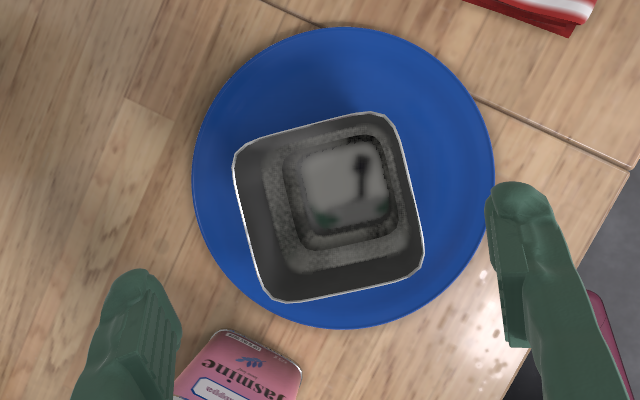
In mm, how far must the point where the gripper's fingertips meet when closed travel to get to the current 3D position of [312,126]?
68

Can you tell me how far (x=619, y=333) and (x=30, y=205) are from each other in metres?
1.349

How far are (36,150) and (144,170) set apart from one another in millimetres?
86

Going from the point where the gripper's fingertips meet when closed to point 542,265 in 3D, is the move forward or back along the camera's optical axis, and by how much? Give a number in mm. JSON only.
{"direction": "back", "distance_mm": 43}

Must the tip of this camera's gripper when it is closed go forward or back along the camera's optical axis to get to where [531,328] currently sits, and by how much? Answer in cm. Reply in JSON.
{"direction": "back", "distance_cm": 4.9}

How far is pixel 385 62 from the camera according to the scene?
274mm

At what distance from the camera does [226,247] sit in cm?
29.1

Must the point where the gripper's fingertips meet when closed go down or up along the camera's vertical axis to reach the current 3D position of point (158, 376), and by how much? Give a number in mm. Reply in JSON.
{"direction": "down", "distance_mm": 25}

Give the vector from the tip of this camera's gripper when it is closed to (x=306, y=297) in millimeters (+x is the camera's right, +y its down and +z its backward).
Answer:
(-7, 22, -50)

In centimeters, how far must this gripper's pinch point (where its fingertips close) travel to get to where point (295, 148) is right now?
14.5

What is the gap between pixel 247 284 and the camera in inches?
11.38

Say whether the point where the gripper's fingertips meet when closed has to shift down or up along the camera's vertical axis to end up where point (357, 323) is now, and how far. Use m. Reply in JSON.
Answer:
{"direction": "down", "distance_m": 0.063}

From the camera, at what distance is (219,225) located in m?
0.291

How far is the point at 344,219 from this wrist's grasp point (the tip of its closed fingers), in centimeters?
15.5

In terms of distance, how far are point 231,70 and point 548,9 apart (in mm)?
210

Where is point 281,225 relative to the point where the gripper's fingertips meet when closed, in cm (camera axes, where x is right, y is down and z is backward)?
(-2.4, -0.5, -11.7)

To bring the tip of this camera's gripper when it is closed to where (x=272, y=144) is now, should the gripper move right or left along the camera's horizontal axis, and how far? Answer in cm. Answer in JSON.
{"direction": "left", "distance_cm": 2.4}

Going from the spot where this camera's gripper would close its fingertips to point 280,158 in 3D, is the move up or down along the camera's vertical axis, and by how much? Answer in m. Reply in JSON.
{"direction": "up", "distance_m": 0.048}

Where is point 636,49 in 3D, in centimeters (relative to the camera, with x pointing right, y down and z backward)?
(20.4, -9.7, -27.1)

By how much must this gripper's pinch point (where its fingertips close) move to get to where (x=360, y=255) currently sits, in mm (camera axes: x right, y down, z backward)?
(23, 12, -111)
